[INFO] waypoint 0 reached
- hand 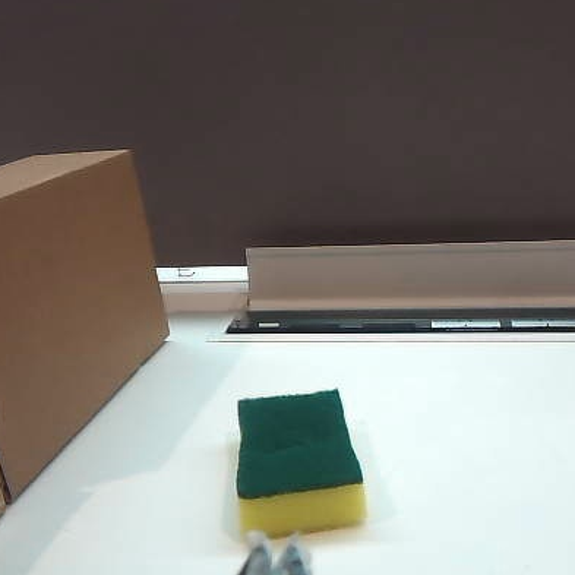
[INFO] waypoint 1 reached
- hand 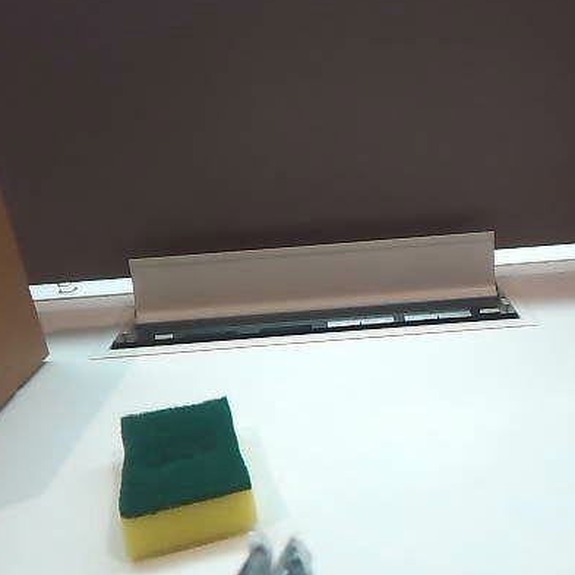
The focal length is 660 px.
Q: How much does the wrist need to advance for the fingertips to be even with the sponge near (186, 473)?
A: roughly 8.0 in
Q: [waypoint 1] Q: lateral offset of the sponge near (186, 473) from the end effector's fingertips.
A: left by 3.3 in
